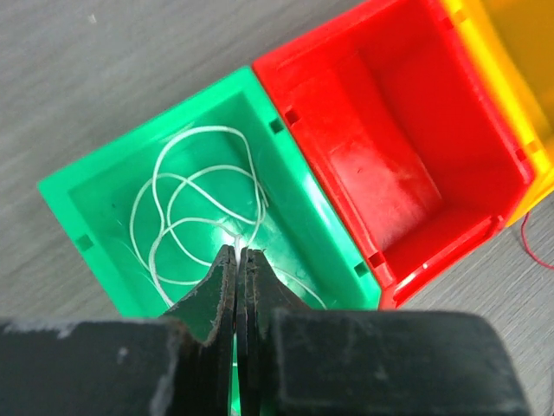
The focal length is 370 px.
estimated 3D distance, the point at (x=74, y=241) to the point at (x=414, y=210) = 243 millimeters.
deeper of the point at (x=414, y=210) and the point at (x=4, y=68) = The point at (x=414, y=210).
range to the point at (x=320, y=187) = 202 millimeters.
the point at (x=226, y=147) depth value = 261 millimeters.
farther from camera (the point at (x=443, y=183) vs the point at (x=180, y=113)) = The point at (x=443, y=183).
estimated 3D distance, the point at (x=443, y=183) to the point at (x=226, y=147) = 169 millimeters.
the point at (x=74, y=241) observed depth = 170 millimeters.
